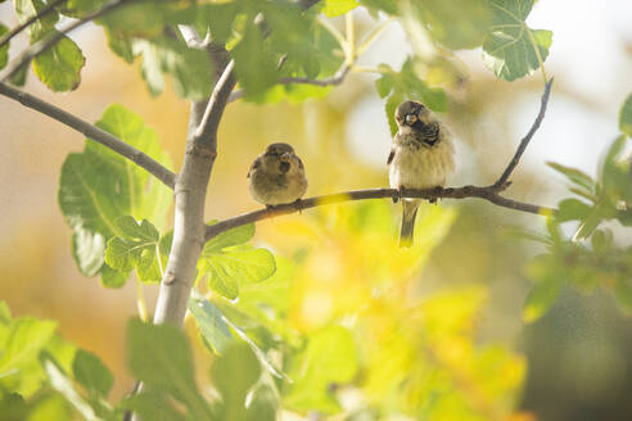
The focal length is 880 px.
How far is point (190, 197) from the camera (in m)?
0.444
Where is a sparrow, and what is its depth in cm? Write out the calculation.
Location: (418, 158)
Endpoints: (409, 245), (423, 104)
Apparent size = sqrt((423 - 409)^2 + (245 - 104)^2) = 142 px
Real size ≈ 13.5 cm
Depth = focal length * real size / apparent size = 880 * 13.5 / 142 = 83.7 cm
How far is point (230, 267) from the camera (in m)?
0.472
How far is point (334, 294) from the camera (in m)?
0.572
